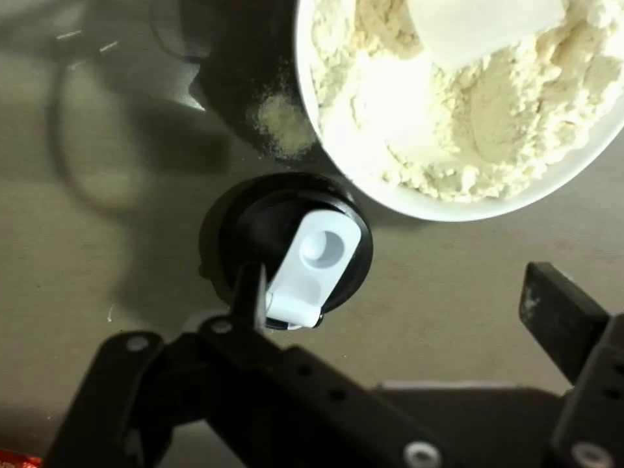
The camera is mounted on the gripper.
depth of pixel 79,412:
3 inches
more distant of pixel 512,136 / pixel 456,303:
pixel 456,303
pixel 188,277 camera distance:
12 inches
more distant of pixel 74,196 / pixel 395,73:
pixel 74,196
